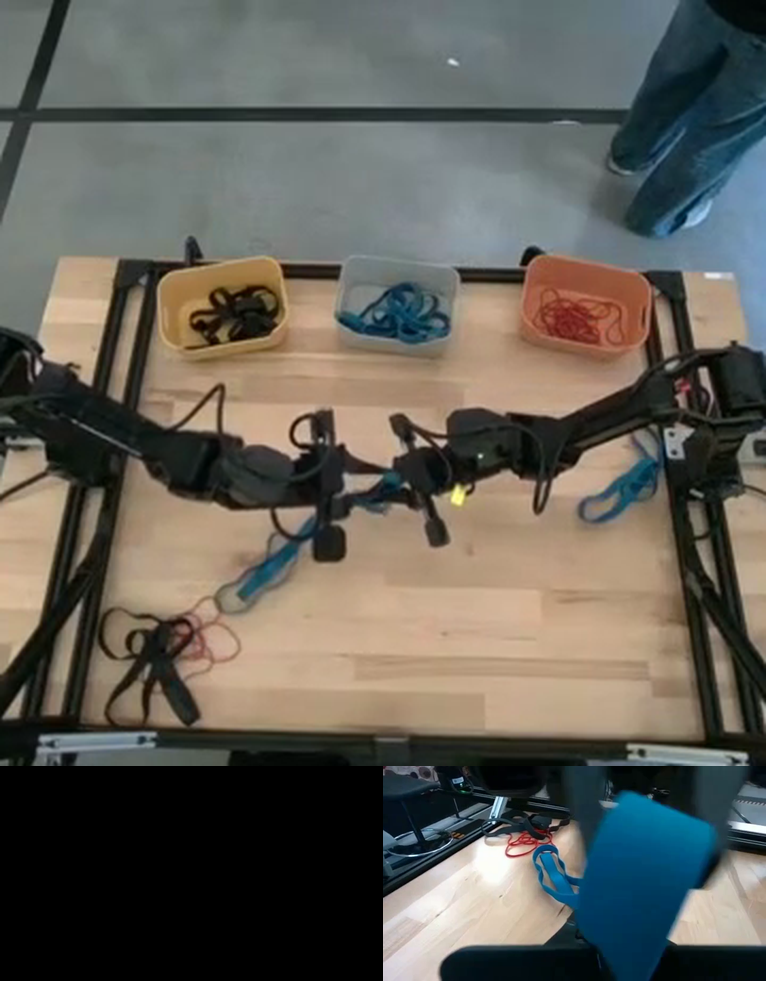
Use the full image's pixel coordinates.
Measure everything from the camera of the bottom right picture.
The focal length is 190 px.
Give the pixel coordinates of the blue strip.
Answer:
(640,879)

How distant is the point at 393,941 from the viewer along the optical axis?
207 mm

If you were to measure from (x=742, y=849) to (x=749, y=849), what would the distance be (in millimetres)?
11

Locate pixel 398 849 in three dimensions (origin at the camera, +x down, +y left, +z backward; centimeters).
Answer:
(-20.0, 146.7, -161.2)

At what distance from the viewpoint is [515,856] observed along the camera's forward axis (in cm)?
35.3

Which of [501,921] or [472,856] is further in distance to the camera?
[472,856]

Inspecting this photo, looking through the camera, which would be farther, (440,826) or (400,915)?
(440,826)

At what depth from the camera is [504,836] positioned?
41.2 cm

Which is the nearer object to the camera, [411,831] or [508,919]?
[508,919]

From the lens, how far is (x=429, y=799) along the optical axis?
67.29 inches

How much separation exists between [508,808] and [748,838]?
57.4 cm

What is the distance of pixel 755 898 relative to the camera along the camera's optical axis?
11.58 inches

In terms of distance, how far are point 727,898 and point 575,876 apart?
9.18 inches

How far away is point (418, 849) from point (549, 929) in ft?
6.17

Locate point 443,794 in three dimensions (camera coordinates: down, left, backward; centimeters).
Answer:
(-24.7, 40.8, -60.3)

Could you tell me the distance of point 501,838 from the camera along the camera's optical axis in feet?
1.33

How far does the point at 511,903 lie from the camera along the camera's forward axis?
0.26 m

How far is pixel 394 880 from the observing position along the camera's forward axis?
0.908ft
